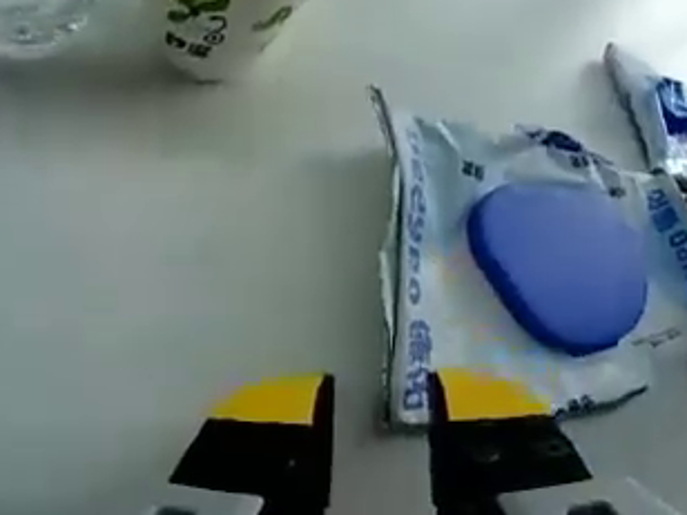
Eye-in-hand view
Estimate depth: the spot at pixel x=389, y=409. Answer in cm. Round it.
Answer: 14 centimeters
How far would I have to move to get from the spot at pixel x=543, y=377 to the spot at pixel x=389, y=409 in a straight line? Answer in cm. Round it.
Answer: 6 centimeters
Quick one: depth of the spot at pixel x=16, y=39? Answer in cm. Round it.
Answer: 12 centimeters
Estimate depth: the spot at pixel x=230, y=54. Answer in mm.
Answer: 140 millimeters
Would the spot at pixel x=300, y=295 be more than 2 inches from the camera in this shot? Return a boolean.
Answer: true
